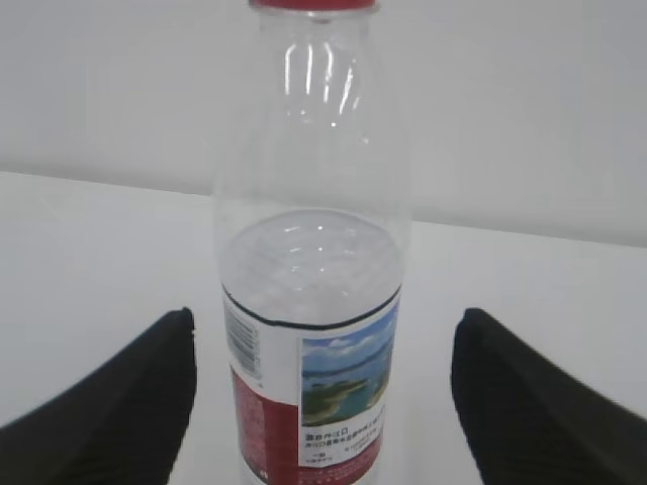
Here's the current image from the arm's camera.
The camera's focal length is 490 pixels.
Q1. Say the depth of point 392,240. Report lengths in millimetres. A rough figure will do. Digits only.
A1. 404

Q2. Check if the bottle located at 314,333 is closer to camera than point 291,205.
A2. yes

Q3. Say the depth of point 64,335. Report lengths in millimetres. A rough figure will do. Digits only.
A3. 308

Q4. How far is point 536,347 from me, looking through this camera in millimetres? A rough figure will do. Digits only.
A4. 306

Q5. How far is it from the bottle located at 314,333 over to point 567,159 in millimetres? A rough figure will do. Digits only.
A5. 325

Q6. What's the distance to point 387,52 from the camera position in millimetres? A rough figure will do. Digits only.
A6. 375

